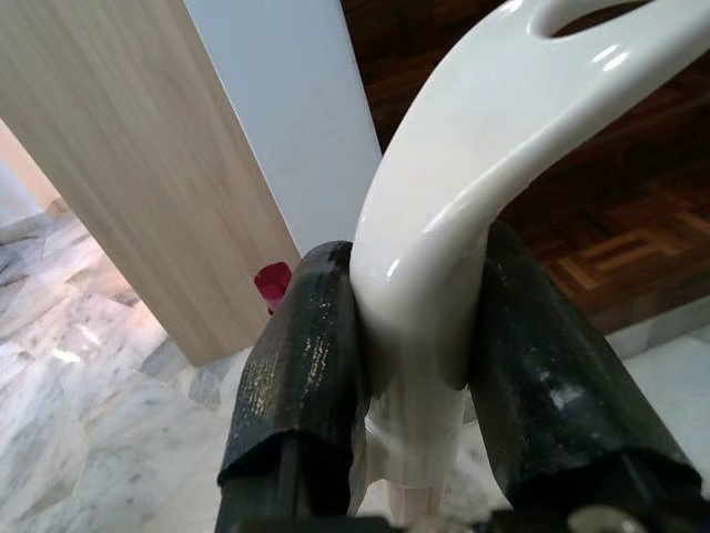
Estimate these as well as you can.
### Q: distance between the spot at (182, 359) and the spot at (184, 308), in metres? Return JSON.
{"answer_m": 0.24}

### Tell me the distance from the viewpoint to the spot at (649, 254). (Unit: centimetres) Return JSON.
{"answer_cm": 84}

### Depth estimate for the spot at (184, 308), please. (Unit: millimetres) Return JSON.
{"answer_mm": 1126}

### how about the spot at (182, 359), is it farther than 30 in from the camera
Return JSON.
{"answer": true}

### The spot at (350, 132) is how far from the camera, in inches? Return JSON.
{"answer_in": 20}

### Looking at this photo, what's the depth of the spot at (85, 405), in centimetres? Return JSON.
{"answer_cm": 126}

